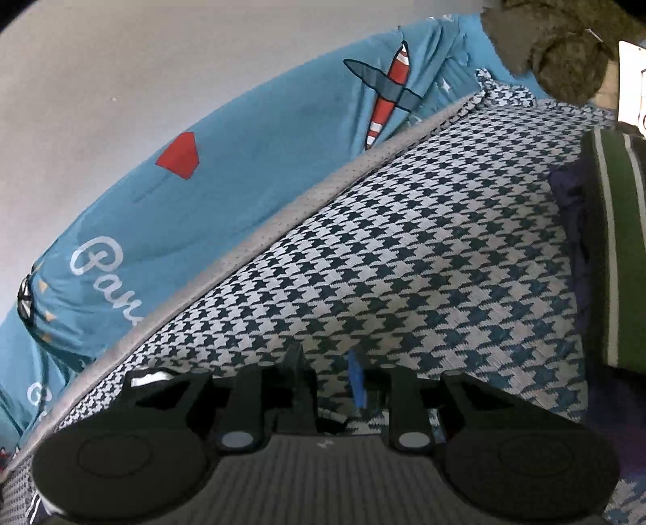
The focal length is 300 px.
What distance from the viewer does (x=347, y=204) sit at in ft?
1.13

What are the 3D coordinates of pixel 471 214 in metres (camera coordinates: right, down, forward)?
(0.137, -0.061, 0.253)

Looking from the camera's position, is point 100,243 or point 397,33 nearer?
point 100,243

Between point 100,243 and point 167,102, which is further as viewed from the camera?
point 167,102

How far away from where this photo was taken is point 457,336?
19.0cm

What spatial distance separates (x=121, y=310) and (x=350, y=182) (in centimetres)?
35.1

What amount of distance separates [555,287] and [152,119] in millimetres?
534

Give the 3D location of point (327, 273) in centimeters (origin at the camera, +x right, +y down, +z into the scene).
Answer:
(0.3, -0.7, 28.2)

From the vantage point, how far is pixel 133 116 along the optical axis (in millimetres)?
341

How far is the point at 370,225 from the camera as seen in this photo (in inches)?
11.91

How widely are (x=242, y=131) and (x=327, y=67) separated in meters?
0.15

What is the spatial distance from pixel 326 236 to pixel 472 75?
42.9 centimetres

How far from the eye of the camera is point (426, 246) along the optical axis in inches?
9.93

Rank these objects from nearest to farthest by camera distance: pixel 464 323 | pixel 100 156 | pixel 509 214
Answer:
pixel 464 323, pixel 509 214, pixel 100 156

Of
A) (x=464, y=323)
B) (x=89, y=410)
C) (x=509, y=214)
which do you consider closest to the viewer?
(x=464, y=323)

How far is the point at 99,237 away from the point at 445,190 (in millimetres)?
420

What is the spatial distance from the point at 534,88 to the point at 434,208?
36.2 cm

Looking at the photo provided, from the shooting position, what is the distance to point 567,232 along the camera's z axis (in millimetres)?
166

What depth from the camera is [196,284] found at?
0.35m

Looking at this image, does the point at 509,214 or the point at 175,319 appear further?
the point at 175,319

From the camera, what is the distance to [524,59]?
28.6 cm

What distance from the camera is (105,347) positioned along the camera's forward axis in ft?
1.12

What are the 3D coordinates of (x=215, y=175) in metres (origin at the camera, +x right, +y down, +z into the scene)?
(-0.136, -0.131, 0.343)
